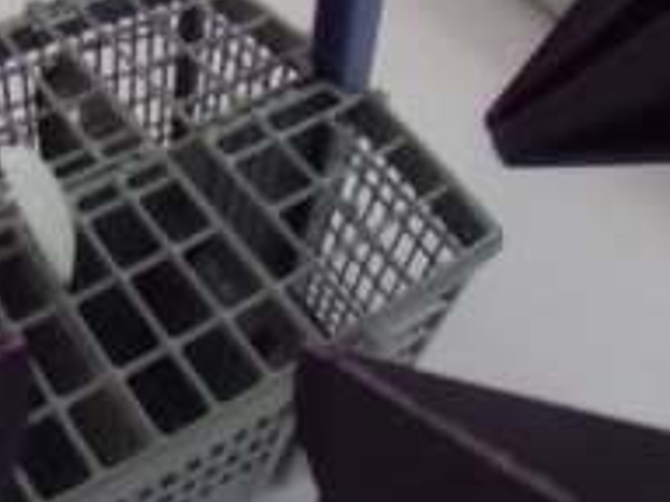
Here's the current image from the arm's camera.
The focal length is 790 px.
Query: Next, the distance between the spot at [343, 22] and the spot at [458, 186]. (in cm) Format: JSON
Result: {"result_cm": 5.6}
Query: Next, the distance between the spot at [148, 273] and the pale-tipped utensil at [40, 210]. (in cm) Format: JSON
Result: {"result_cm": 3.1}
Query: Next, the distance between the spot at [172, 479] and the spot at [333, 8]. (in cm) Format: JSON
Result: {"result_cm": 13.4}
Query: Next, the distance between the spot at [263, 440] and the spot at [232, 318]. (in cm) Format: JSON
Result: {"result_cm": 4.6}
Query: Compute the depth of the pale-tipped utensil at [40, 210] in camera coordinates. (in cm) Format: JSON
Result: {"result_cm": 16.4}
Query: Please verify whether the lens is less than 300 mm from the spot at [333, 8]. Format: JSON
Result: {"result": true}
